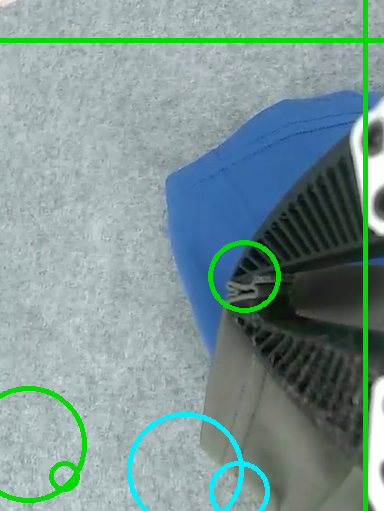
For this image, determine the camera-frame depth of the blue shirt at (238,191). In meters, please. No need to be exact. 0.24
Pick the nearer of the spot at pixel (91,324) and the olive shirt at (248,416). olive shirt at (248,416)
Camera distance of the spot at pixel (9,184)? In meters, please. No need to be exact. 0.35
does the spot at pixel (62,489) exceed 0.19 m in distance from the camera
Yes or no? Yes.
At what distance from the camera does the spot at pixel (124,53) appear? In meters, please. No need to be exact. 0.34
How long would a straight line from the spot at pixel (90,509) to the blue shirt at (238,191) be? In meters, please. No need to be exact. 0.22
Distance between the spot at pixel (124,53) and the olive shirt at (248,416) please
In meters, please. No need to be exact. 0.30
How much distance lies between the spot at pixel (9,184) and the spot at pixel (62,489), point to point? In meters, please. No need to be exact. 0.24
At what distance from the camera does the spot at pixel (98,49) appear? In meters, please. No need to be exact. 0.35
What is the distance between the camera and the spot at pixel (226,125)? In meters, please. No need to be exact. 0.29
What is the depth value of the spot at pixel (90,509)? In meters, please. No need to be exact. 0.26
